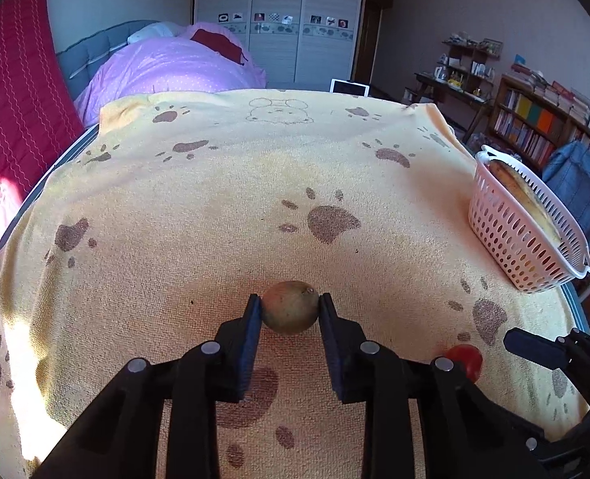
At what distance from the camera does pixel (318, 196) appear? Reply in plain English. It's roughly 21.7 cm from the lens.
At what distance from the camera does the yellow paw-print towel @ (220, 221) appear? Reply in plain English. It's roughly 18.4 cm from the lens.
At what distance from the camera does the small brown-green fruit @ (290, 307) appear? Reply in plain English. It's roughly 10.9 cm from the lens.
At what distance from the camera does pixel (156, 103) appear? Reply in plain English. It's roughly 34.0 cm from the lens.
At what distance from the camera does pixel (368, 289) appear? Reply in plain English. It's roughly 16.0 cm from the lens.
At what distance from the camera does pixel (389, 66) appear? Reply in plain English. It's roughly 358.5 cm from the lens.
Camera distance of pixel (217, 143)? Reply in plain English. 25.8 cm or so.
